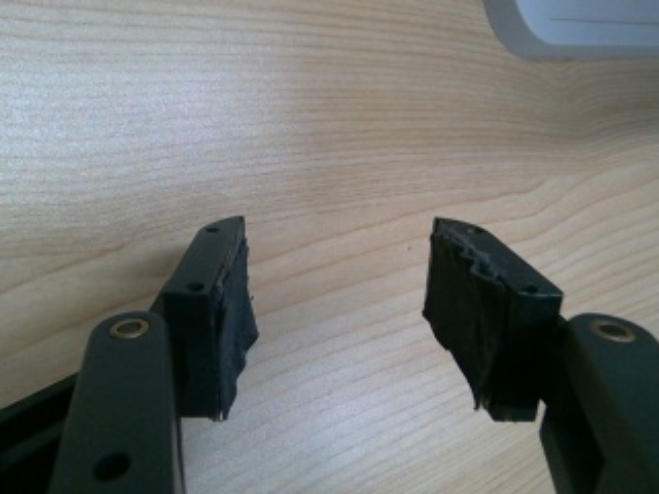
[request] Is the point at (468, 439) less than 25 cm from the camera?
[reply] Yes
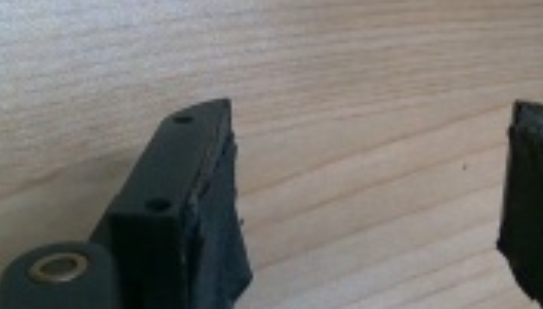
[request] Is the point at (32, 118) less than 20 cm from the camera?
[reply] Yes
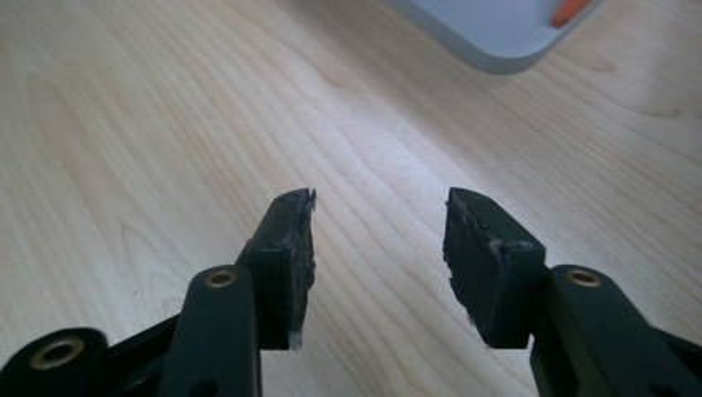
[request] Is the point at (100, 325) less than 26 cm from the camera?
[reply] Yes
